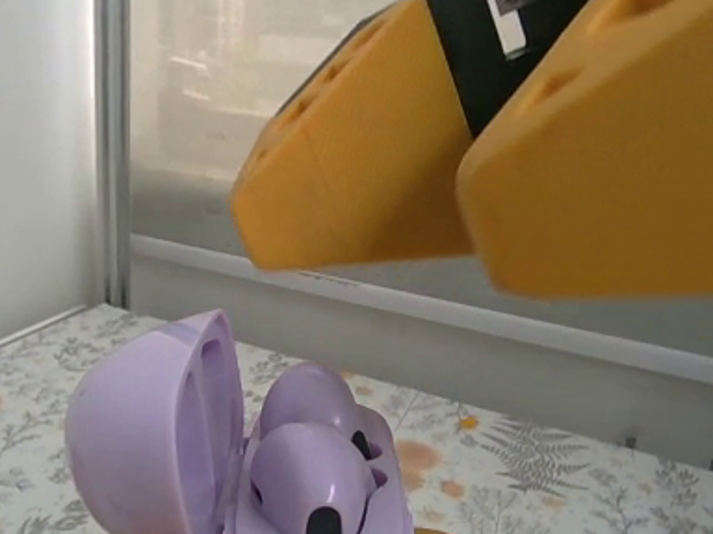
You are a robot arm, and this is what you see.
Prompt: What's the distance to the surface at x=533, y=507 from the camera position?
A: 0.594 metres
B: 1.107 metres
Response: A

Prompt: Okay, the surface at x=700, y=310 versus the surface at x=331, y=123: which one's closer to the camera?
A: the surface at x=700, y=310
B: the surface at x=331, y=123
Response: B

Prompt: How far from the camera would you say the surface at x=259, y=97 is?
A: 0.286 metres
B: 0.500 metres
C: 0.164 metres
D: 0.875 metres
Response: D

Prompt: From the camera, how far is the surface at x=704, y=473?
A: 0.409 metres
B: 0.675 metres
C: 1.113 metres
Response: B

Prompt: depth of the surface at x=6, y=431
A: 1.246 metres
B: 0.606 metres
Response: B

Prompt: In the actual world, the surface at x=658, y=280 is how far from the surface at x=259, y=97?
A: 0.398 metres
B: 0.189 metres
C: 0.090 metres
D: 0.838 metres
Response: D

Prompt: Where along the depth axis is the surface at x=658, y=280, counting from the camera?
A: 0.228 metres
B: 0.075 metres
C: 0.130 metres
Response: B

